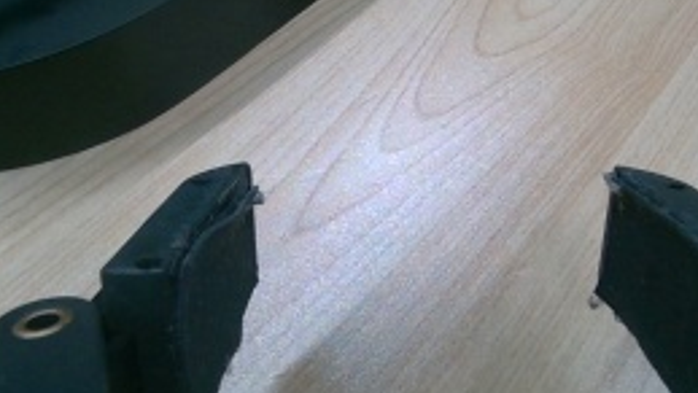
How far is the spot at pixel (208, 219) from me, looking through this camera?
0.083 metres.
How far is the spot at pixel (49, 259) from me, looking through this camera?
0.138 metres.
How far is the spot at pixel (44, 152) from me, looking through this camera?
0.151 metres.
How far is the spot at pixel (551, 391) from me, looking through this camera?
0.113 metres.
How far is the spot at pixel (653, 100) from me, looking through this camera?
0.153 metres.
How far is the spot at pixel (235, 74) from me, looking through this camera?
0.169 metres.
